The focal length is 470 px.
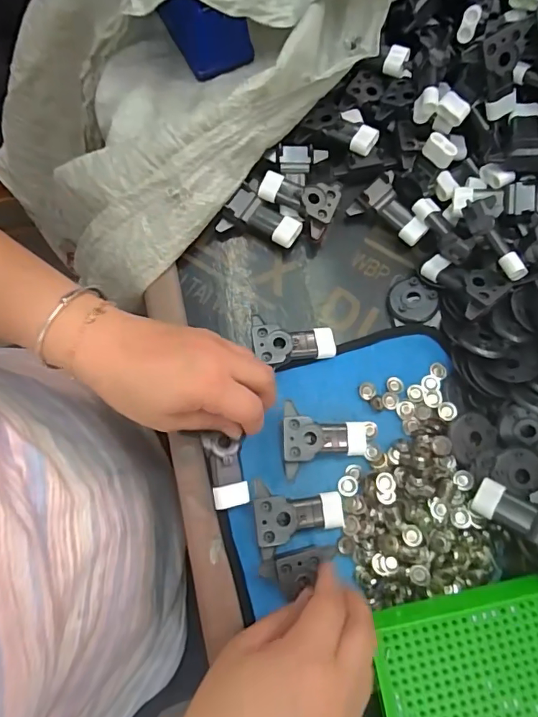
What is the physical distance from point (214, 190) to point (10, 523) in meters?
0.28

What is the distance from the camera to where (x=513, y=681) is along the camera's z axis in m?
0.32

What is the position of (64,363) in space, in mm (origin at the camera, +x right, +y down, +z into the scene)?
(-127, 3, 300)

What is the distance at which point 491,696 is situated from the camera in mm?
314

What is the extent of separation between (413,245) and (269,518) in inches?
10.11

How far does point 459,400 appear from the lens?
0.37 metres

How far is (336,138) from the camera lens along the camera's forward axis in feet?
1.34

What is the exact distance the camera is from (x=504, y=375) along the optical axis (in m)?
0.35

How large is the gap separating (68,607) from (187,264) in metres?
0.27

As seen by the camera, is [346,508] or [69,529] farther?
[346,508]

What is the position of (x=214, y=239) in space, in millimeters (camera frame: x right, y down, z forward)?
(-48, -106, 414)

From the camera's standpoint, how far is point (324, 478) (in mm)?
363

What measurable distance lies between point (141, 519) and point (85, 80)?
0.41 m

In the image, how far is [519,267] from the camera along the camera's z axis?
338mm

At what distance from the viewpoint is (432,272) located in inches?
15.05

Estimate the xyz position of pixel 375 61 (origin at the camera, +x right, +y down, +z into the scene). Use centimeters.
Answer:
(9.8, -27.0, 41.5)

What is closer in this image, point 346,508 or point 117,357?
point 117,357

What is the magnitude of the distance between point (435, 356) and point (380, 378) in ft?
0.16

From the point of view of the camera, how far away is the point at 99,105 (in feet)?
1.42

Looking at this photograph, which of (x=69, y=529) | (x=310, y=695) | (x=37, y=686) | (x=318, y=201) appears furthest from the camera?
(x=318, y=201)

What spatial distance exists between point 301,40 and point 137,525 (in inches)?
16.14

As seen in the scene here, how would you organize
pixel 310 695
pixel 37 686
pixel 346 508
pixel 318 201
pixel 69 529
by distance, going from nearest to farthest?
pixel 310 695, pixel 37 686, pixel 69 529, pixel 346 508, pixel 318 201

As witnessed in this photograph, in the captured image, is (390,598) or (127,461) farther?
(127,461)
